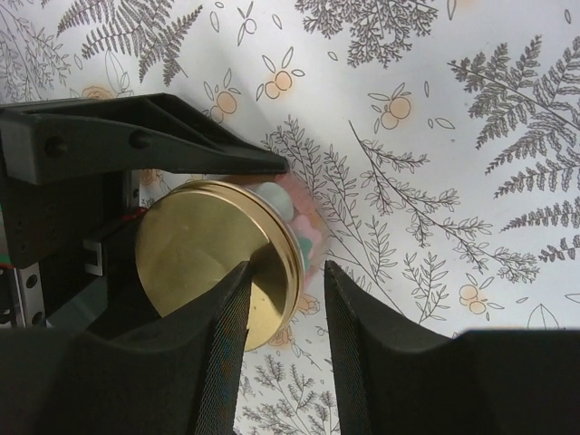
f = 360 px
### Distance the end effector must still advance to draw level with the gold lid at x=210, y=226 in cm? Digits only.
1.5

